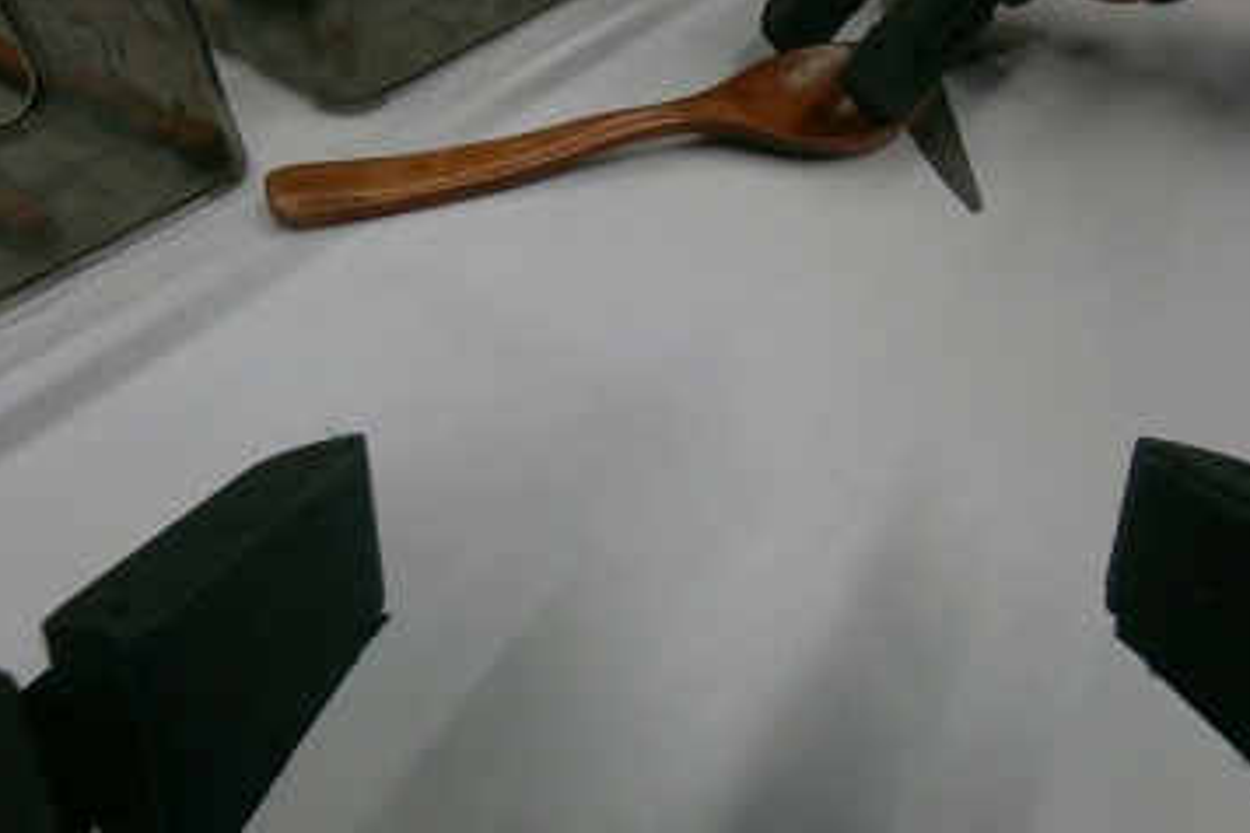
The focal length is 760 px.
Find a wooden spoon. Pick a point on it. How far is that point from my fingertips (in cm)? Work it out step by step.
Where the fingertips would meet: at (745, 456), depth ~ 11.2 cm
Wooden spoon: at (782, 106), depth ~ 20.5 cm
Forward = object depth - fingertip depth = 20.5 - 11.2 = 9.3 cm
Right of the fingertips ~ 1.9 cm
Down from the fingertips ~ -8.9 cm
Straight-line distance = sqrt(forward**2 + right**2 + down**2) = sqrt(9.3**2 + 1.9**2 + (-8.9)**2) = 13.0 cm
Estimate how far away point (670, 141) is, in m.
0.21
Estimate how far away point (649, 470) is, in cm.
14.4
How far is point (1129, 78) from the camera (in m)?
0.27
